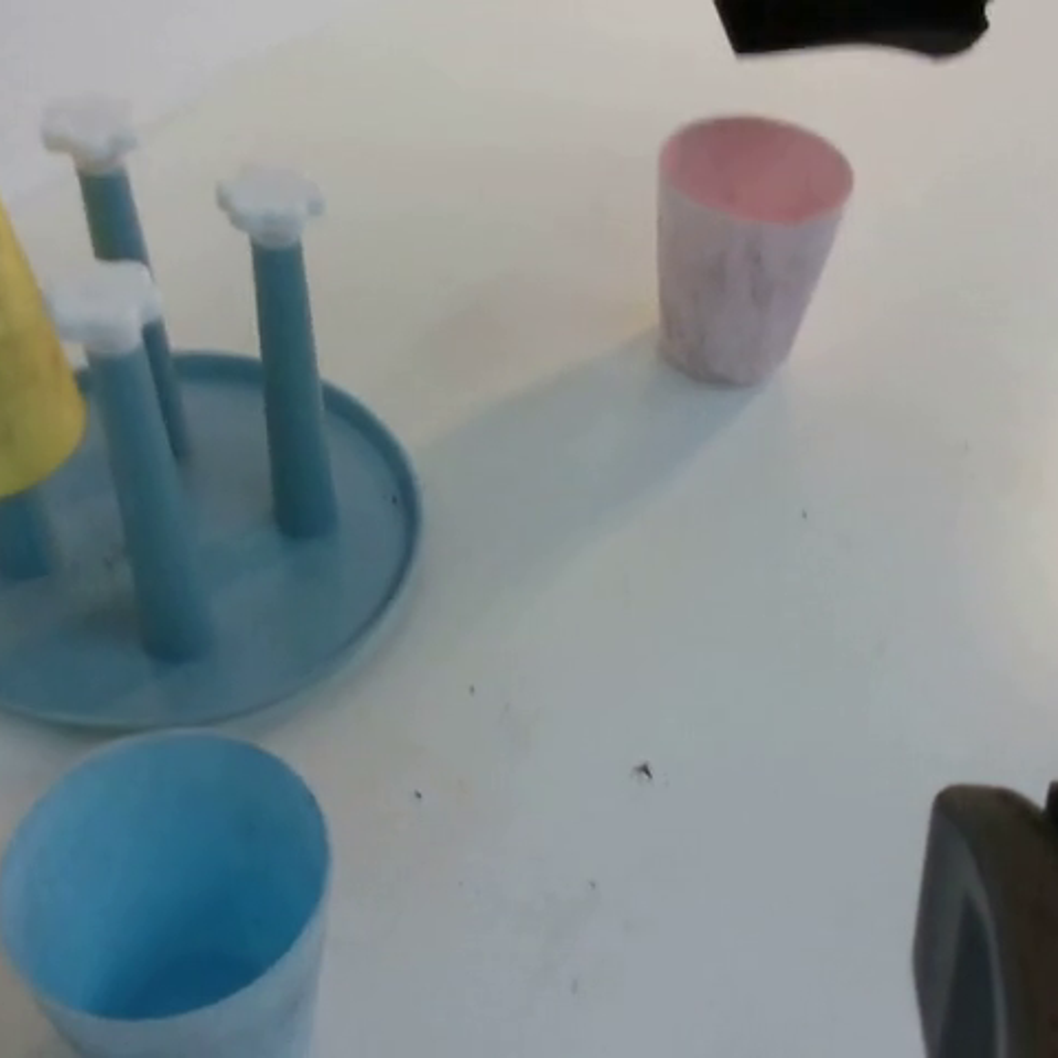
- pink cup position in the image: (754, 245)
